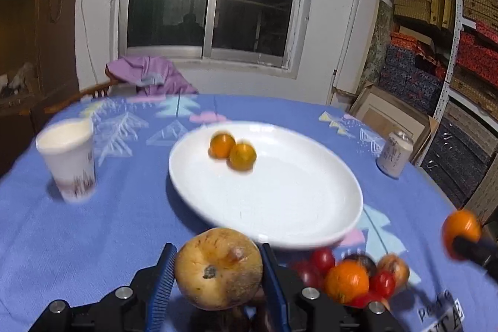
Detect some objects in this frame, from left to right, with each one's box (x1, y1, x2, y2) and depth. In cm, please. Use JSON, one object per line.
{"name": "white paper cup", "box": [36, 118, 95, 202], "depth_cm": 19.5}
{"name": "wooden chair", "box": [44, 79, 135, 115], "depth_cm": 93.4}
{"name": "purple cloth", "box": [107, 56, 198, 96], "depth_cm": 93.5}
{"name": "white plate", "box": [169, 122, 363, 249], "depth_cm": 29.3}
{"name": "red cherry tomato", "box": [290, 260, 324, 289], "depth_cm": 16.7}
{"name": "red cherry tomato", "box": [310, 247, 336, 276], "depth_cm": 19.5}
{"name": "red cherry tomato", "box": [347, 290, 383, 308], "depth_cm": 13.1}
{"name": "red cherry tomato", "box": [369, 270, 396, 299], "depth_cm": 15.8}
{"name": "white can", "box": [376, 131, 413, 179], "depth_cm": 34.8}

